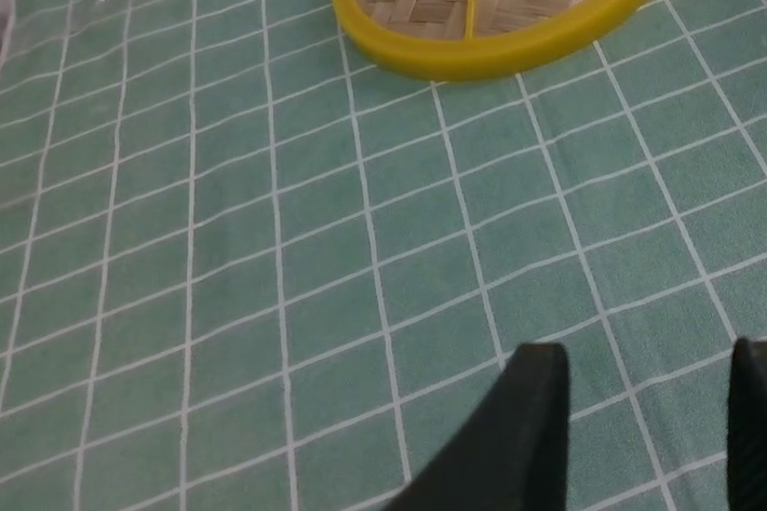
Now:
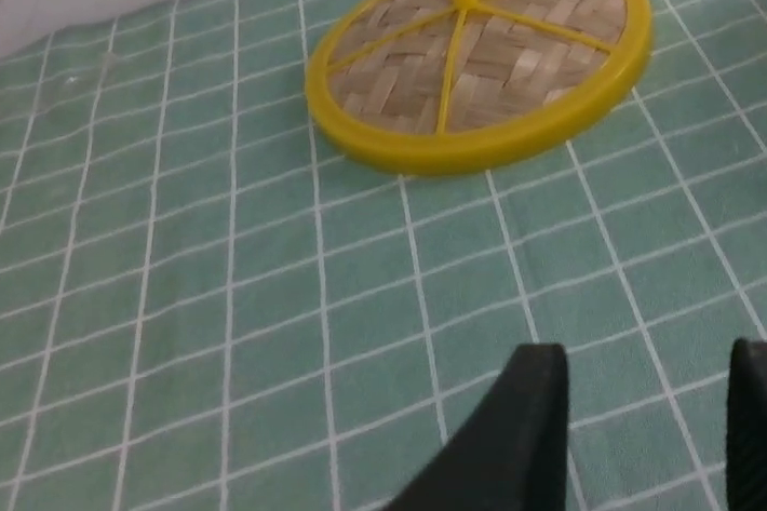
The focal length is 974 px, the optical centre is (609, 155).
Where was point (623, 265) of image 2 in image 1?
[656, 159]
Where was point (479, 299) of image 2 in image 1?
[516, 197]
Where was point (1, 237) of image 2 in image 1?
[48, 155]
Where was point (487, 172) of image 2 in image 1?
[517, 75]
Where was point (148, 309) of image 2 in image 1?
[198, 217]
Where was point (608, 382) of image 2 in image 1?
[646, 270]
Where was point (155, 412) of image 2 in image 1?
[213, 313]
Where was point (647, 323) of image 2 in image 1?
[681, 213]
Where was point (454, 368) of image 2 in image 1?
[497, 261]
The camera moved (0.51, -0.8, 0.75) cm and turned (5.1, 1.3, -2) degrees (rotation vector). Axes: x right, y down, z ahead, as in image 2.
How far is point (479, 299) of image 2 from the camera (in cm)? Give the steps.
Same point in image 1: (516, 197)
Lens distortion: small
Corrected for the turn = (516, 197) rotated by (-5.1, -1.3, 2) degrees = (490, 281)
Shift in y = 281 - 299 = -18 px
Pixels from centre = 281 - 155 = 126 px
Depth = (focal length * move down - pixels from centre * move ahead) / shift = (974 * (-0.8) - 126 * 0.75) / (-18) = (-779.2 - 94.5) / (-18) = -873.7 / (-18) = 48.5 cm
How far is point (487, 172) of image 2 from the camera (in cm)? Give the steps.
Same point in image 1: (517, 75)
Lens distortion: small
Corrected for the turn = (517, 75) rotated by (-5.1, -1.3, 2) degrees = (496, 158)
Shift in y = 158 - 172 = -14 px
Pixels from centre = 158 - 155 = 3 px
Depth = (focal length * move down - pixels from centre * move ahead) / shift = (974 * (-0.8) - 3 * 0.75) / (-14) = (-779.2 - 2.25) / (-14) = -781.45 / (-14) = 55.8 cm
